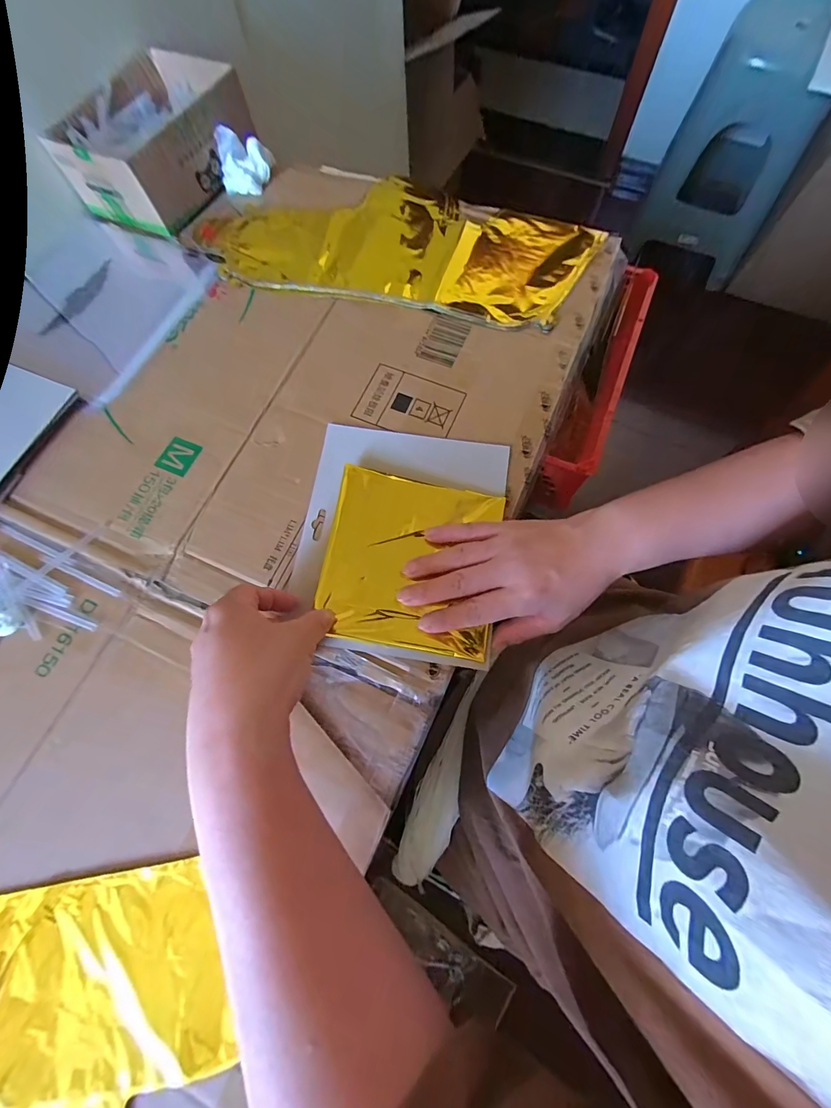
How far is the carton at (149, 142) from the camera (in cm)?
46.1
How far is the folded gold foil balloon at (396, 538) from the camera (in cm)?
32.5
